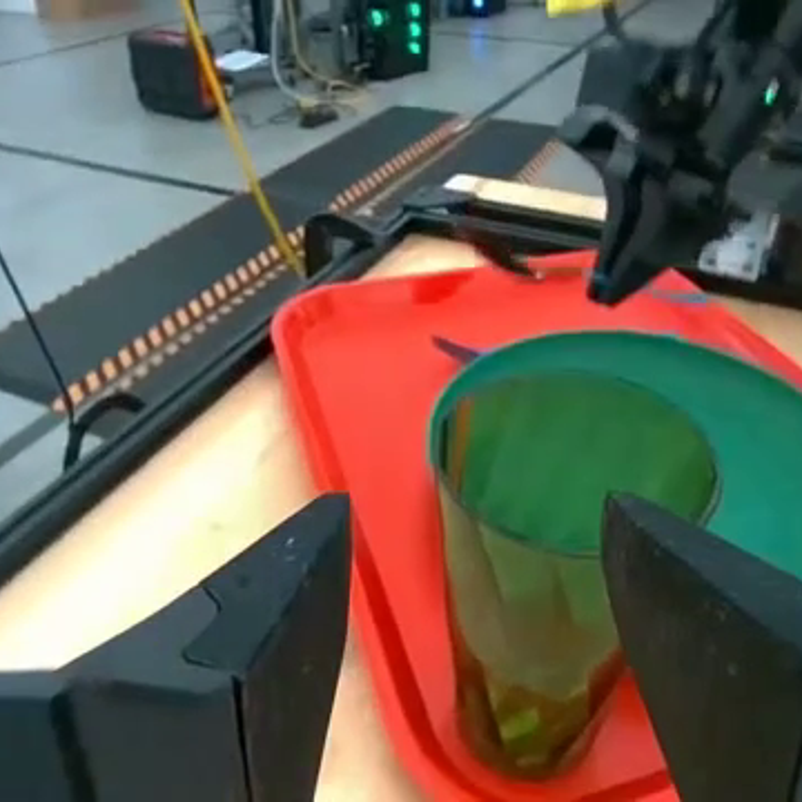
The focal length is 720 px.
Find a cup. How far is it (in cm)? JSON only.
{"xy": [549, 437], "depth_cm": 27.4}
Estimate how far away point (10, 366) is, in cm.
210.4
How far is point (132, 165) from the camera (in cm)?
337.0
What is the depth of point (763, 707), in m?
0.065
